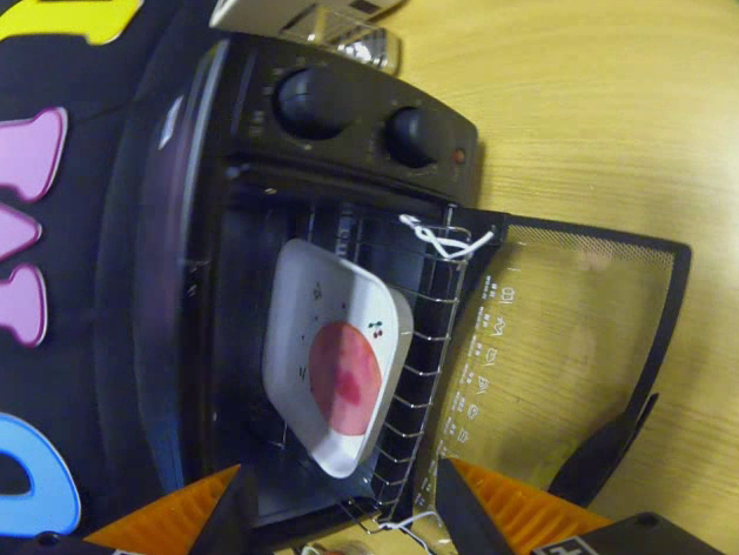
(1) Point to a black toaster oven, then give the depth in centimetres.
Solution: (334, 134), 16 cm
(2) Say which is more distant from the camera: the spot at (602, 453) or the spot at (87, 342).
Solution: the spot at (87, 342)
(3) Give a pixel on a white square plate, and its distance along the optical axis in centimetres.
Solution: (304, 346), 26 cm
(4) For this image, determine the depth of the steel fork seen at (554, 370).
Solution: not in the image
(5) Note to self: check how much farther the spot at (373, 473) is from the camera than the spot at (224, 122).
Solution: 13 cm
